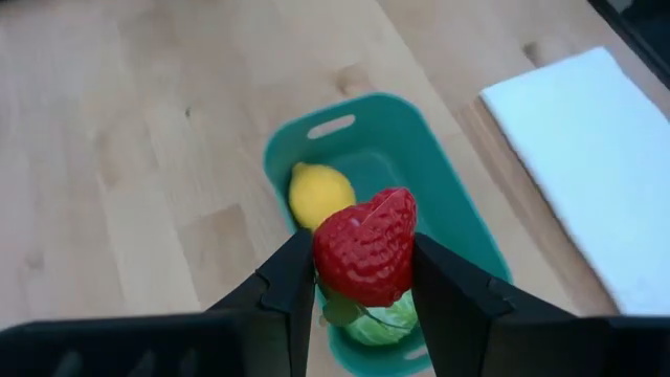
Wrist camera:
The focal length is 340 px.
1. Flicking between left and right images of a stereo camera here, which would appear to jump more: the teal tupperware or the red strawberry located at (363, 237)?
the red strawberry
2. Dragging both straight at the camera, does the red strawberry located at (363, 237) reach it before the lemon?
yes
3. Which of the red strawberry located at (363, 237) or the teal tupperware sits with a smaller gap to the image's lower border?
the red strawberry
